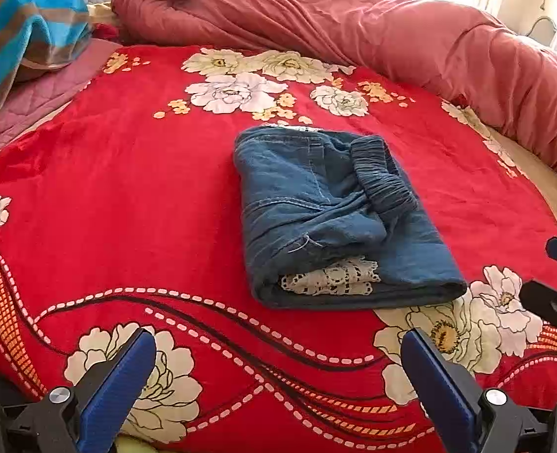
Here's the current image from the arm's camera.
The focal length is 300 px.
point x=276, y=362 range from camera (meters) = 0.186
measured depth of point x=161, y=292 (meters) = 0.208
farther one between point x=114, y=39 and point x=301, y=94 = point x=114, y=39
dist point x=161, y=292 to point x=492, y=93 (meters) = 0.829
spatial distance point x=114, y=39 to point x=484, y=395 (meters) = 0.923
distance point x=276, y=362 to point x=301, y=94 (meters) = 0.433
